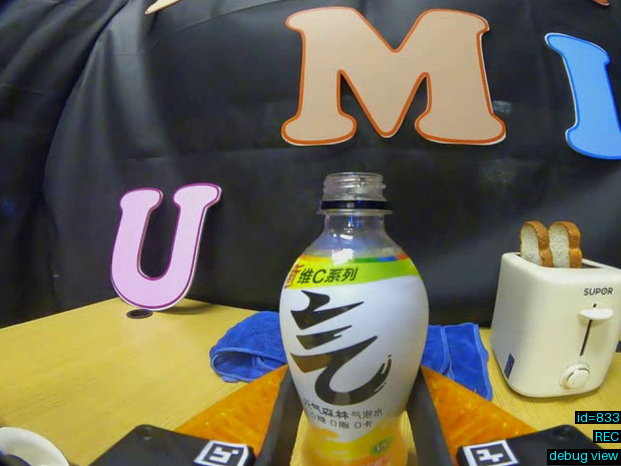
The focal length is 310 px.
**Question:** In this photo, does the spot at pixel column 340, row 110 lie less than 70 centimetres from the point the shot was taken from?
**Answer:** yes

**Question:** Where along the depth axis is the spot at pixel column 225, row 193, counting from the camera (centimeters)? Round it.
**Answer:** 58 centimetres

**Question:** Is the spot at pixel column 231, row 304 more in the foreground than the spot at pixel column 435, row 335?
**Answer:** no

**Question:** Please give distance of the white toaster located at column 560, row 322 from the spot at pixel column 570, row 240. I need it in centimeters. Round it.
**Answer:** 14 centimetres

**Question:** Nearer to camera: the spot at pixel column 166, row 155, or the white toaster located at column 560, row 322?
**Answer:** the white toaster located at column 560, row 322

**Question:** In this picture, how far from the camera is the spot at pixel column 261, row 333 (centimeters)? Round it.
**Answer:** 40 centimetres

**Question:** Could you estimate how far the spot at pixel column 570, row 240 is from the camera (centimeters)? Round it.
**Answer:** 27 centimetres

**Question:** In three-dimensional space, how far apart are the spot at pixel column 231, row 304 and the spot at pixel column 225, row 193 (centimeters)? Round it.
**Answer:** 26 centimetres

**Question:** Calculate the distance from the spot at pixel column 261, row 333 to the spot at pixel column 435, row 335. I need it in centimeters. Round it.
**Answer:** 25 centimetres

